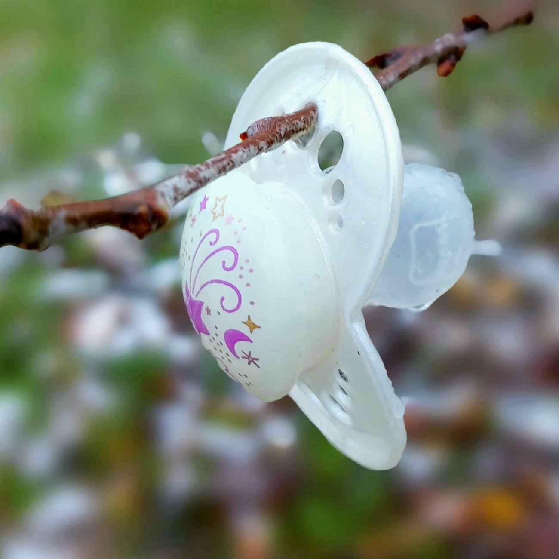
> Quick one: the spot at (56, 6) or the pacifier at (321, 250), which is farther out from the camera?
spot at (56, 6)
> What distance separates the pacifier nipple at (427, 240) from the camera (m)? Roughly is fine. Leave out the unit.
0.10
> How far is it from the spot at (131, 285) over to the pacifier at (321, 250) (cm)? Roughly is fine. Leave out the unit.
5
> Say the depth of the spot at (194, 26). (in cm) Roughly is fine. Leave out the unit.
13
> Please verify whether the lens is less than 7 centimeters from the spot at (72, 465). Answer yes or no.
no
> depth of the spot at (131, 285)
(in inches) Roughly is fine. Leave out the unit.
5
